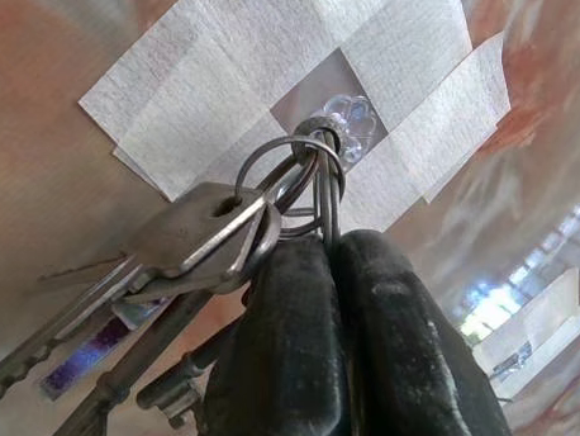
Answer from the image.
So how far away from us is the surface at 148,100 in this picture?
0.110 m

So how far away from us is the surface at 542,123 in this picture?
0.176 m

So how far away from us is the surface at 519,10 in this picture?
0.146 m

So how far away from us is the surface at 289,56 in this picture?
0.120 m

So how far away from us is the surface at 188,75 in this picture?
0.111 m

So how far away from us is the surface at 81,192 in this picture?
0.112 m

